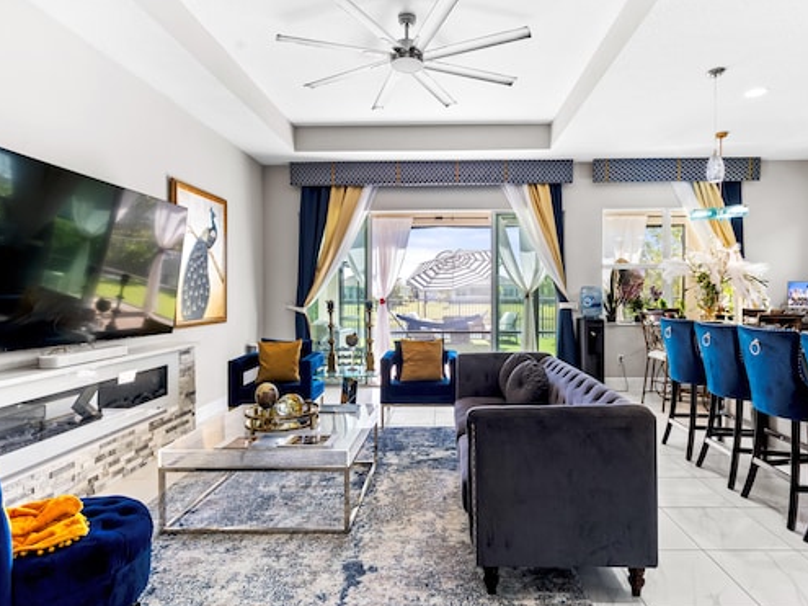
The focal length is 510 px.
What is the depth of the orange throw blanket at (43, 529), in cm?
165.0
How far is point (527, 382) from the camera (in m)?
2.955
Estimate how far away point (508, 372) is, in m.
3.511
